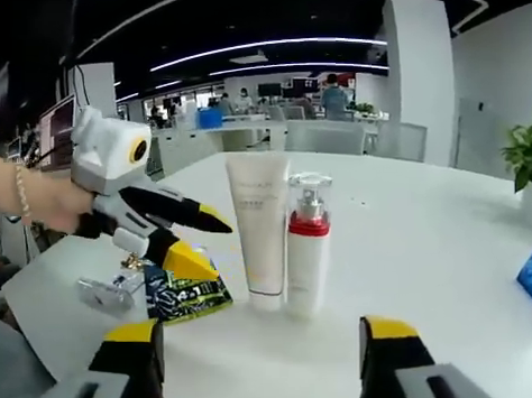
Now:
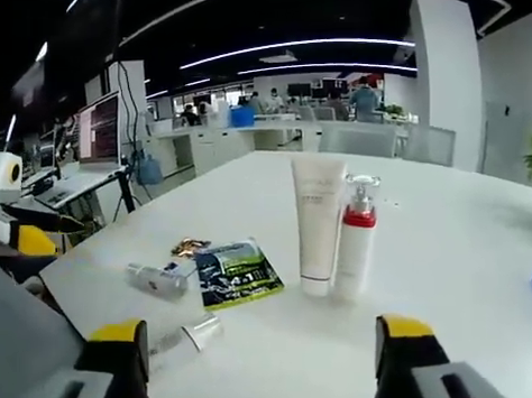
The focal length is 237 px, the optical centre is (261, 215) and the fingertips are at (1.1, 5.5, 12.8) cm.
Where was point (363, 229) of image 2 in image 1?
[313, 238]
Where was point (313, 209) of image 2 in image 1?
[254, 215]
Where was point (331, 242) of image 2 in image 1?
[278, 253]
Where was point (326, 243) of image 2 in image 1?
[272, 254]
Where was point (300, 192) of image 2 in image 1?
[237, 197]
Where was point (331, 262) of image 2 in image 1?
[281, 275]
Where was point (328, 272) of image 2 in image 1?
[279, 286]
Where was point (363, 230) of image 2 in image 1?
[313, 239]
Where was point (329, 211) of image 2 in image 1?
[272, 217]
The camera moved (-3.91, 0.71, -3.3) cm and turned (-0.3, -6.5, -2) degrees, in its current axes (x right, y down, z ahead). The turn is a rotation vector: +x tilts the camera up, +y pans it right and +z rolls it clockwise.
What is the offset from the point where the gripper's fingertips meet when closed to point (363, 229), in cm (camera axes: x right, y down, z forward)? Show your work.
In image 1: (313, 238)
Lens distortion: too large to triangulate
Estimated depth ≈ 23.7 cm
Right of the camera ≈ 10.9 cm
Down from the camera ≈ 1.5 cm
Offset = (right, down, depth) - fingertips = (10.9, 1.5, 23.7) - (1.1, 5.5, 12.8) = (9.8, -4.0, 10.9) cm
Between the fingers? no
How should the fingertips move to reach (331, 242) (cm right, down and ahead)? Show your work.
In image 1: (278, 253)
Lens distortion: too large to triangulate
Estimated depth ≈ 26.9 cm
Right of the camera ≈ 8.3 cm
Down from the camera ≈ 3.2 cm
Offset = (right, down, depth) - fingertips = (8.3, 3.2, 26.9) - (1.1, 5.5, 12.8) = (7.2, -2.3, 14.1) cm
Between the fingers? no
